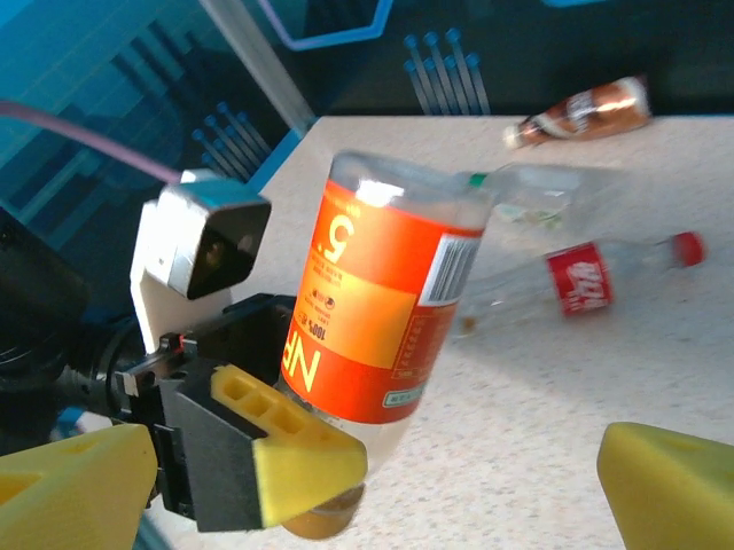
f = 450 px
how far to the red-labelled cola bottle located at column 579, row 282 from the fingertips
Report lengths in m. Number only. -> 0.361
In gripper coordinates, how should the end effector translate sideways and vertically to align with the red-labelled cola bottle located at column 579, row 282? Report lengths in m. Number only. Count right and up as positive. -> [0.186, -0.107]
